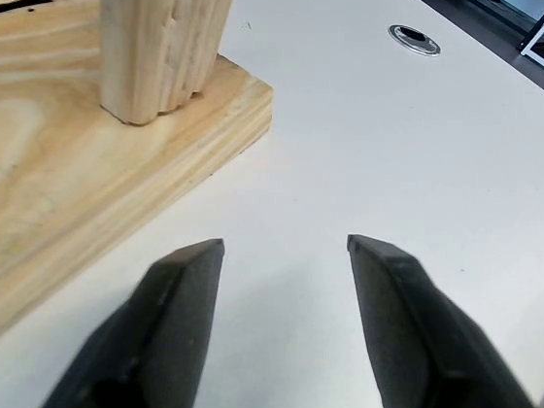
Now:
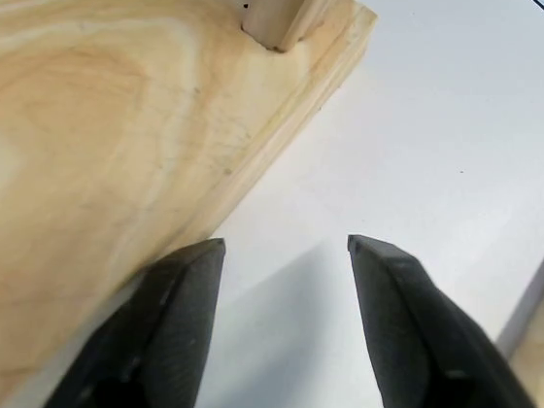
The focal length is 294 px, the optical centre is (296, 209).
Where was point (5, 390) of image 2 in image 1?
out of view
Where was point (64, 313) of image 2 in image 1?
out of view
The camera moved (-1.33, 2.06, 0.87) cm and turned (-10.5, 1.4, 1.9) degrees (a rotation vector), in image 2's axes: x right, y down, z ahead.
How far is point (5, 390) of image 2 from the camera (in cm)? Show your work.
In image 1: out of view, so can't triangulate
Depth ≈ 6.3 cm
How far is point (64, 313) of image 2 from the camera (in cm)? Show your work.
In image 1: out of view, so can't triangulate
Depth ≈ 6.9 cm
